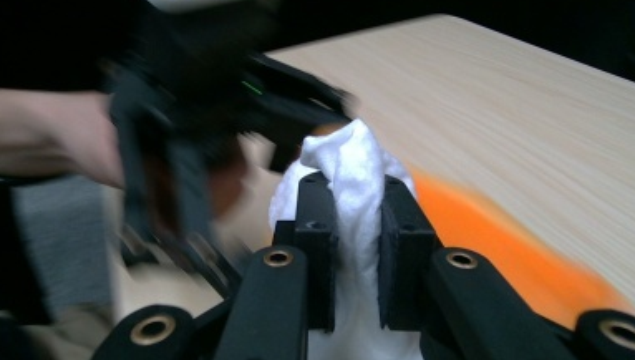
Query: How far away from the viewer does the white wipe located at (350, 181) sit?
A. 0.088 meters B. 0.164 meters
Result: A
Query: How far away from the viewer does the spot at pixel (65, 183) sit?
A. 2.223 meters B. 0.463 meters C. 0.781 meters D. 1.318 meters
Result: D
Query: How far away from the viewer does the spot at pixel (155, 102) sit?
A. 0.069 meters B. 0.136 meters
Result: B
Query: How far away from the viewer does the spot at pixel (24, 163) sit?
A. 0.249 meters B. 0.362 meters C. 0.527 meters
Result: A
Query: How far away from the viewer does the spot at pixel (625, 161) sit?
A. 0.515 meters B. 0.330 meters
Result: B
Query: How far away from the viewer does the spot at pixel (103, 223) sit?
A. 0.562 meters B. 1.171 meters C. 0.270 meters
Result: B
